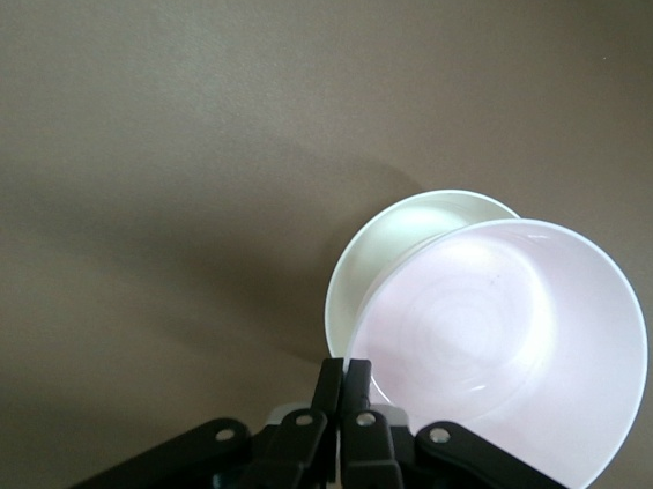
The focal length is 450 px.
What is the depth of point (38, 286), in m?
0.22
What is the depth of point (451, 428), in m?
0.11
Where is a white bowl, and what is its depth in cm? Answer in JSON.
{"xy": [504, 330], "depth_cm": 20.0}
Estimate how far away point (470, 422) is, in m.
0.20
